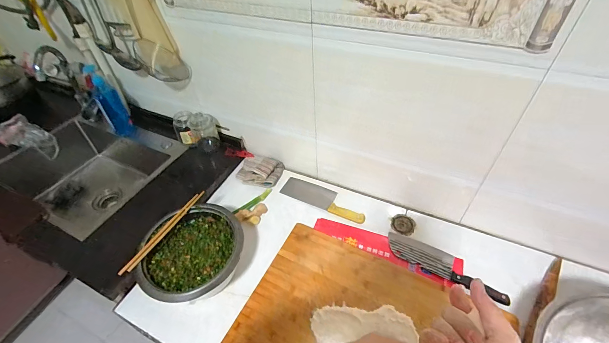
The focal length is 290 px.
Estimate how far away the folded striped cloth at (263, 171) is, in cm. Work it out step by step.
Opposite edges: (241, 166), (281, 175)
True size: about 14.1 cm
Size in the image = sqrt((281 - 241)^2 + (175 - 166)^2) = 41 px
Depth = focal length * true size / size in the image = 290 * 14.1 / 41 = 99.7 cm
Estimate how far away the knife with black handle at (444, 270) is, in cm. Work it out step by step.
Opposite edges: (388, 244), (508, 295)
True size: about 33.9 cm
Size in the image = sqrt((508 - 388)^2 + (295 - 244)^2) = 130 px
Depth = focal length * true size / size in the image = 290 * 33.9 / 130 = 75.6 cm
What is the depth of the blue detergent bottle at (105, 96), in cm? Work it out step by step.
Opposite edges: (85, 64), (131, 136)
True size: about 31.7 cm
Size in the image = sqrt((131 - 85)^2 + (136 - 64)^2) = 85 px
Depth = focal length * true size / size in the image = 290 * 31.7 / 85 = 108.2 cm
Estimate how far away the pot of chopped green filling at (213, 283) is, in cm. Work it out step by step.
Opposite edges: (138, 248), (242, 248)
True size: about 27.3 cm
Size in the image = 242 - 138 = 104 px
Depth = focal length * true size / size in the image = 290 * 27.3 / 104 = 76.1 cm
